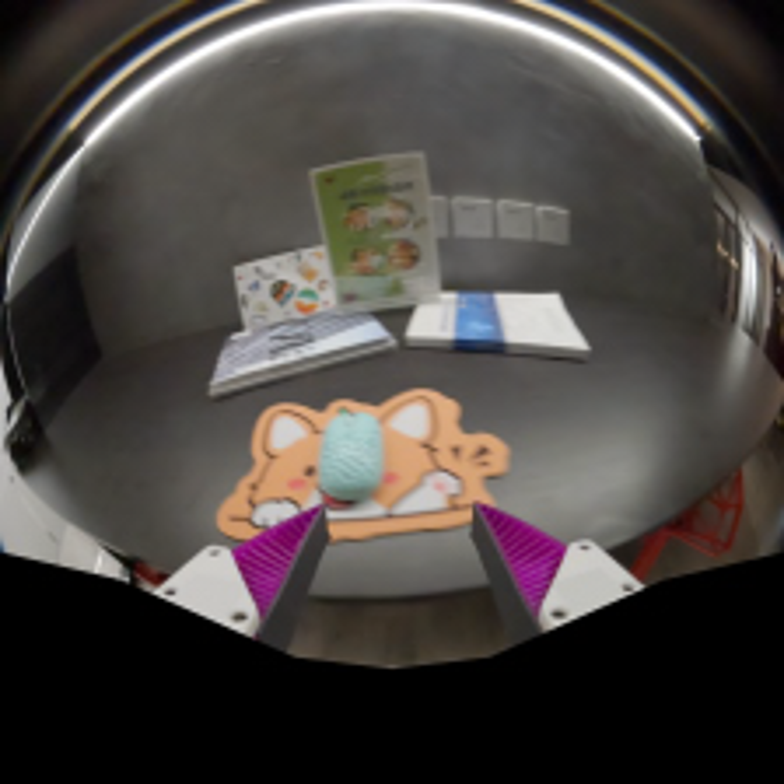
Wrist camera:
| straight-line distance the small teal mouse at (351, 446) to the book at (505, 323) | 0.365 m |
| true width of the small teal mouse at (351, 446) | 0.055 m |
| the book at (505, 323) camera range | 0.493 m |
